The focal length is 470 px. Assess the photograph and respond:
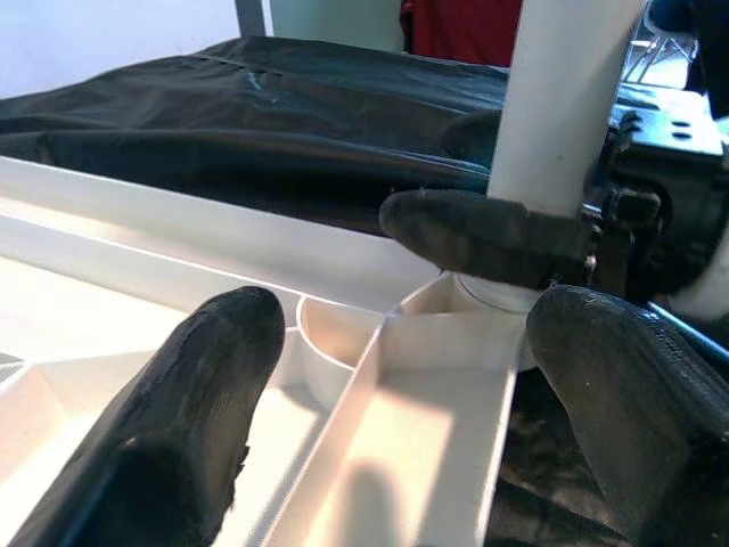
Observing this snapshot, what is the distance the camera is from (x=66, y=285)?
23.2cm

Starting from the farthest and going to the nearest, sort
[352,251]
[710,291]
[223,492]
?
[352,251] > [710,291] > [223,492]

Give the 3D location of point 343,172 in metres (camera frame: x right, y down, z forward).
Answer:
(-0.015, -0.060, 0.266)

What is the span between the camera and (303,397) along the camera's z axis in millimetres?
181

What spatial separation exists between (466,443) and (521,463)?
24mm

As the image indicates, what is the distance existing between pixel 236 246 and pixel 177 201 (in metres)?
0.040

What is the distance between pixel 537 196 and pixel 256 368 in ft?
0.363

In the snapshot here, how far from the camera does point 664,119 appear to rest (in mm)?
156

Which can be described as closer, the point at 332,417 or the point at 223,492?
the point at 223,492

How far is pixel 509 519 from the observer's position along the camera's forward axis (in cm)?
14.8

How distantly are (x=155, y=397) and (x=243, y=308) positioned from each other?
26mm

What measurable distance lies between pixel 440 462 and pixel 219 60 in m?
0.543

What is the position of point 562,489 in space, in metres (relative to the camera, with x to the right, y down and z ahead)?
(0.066, 0.073, 0.155)

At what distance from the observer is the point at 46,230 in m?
0.226

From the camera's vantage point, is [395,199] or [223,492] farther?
[395,199]

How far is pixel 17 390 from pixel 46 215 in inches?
6.35

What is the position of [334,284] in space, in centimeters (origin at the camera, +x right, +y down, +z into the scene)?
(-1.8, 0.5, 23.1)

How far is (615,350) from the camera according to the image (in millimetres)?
71

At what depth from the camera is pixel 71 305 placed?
22.0cm

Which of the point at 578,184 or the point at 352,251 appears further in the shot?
the point at 352,251

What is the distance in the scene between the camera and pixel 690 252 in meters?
0.144

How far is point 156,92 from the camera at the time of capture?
1.495ft

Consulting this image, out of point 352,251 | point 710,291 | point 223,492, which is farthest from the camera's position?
point 352,251
